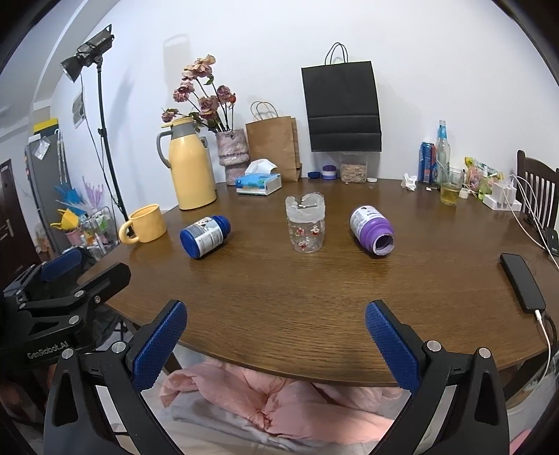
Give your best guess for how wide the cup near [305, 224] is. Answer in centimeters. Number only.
6.3
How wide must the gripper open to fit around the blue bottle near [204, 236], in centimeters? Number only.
6.8
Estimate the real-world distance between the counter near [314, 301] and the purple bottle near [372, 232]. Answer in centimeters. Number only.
14.6
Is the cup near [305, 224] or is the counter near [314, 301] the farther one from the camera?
cup
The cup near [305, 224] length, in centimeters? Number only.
10.8
